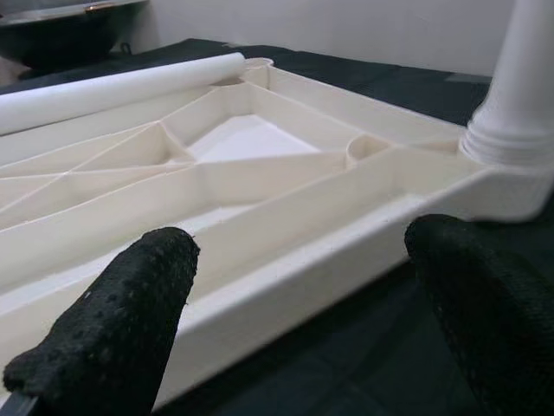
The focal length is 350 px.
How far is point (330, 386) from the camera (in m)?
0.138
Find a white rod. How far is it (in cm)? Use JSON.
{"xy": [37, 107], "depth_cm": 28.4}
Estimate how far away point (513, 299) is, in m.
0.061
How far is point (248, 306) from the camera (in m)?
0.136
